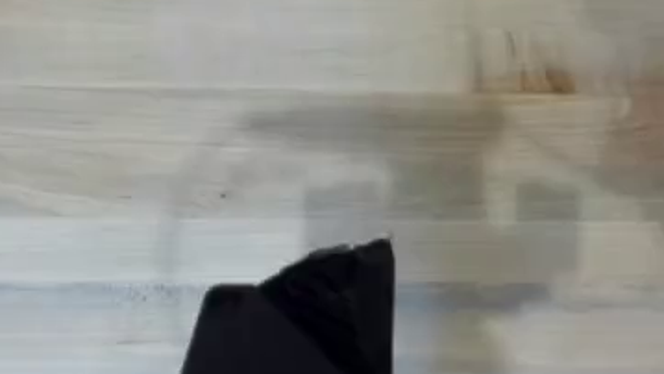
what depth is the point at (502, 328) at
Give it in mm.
It's 483 millimetres away.
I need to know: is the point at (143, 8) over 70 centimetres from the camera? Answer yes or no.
No
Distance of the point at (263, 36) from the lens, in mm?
486 millimetres, roughly.
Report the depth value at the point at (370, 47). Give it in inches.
I'd say 19.0 inches.
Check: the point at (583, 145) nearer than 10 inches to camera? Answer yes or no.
No
